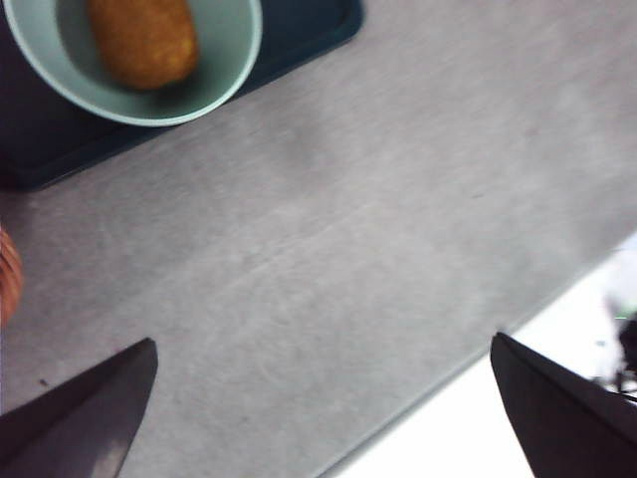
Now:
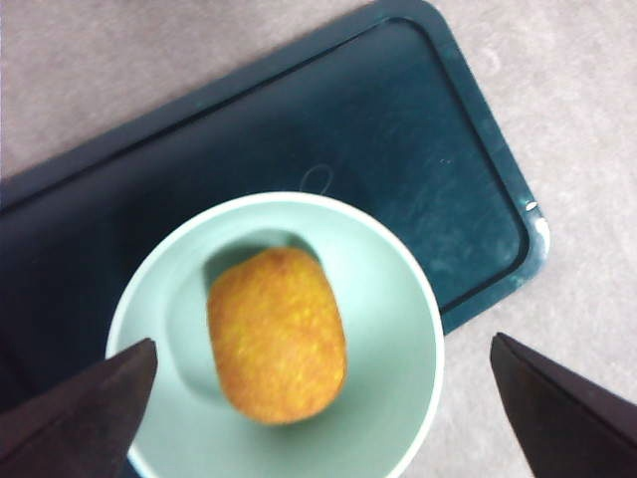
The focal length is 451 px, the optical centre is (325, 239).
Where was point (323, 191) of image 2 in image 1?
out of view
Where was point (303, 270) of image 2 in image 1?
out of view
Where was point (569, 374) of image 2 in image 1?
on the gripper
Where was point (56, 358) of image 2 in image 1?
out of view
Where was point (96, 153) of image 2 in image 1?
out of view
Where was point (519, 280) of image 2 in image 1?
[341, 35]
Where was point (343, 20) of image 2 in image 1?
out of view
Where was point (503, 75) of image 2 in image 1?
out of view
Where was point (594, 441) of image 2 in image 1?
on the gripper
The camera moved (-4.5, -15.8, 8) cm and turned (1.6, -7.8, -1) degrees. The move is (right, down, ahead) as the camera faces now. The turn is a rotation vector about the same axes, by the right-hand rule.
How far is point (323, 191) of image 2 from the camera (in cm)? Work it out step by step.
Same point in image 1: out of view, so can't triangulate
Estimated depth ≈ 23.0 cm
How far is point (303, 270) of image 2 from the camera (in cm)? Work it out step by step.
Same point in image 1: out of view, so can't triangulate
Estimated depth ≈ 18.7 cm
